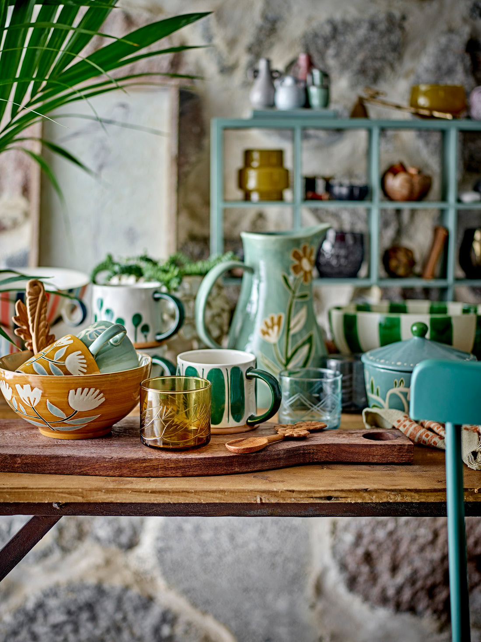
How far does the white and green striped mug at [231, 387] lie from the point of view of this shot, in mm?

1035 mm

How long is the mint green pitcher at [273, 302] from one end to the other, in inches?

8.9 in

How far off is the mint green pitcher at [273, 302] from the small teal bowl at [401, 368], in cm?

19.5 cm

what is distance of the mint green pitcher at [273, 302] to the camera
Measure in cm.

117.1 cm

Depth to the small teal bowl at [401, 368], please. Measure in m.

1.075 m

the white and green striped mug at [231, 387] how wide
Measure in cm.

11.3 cm

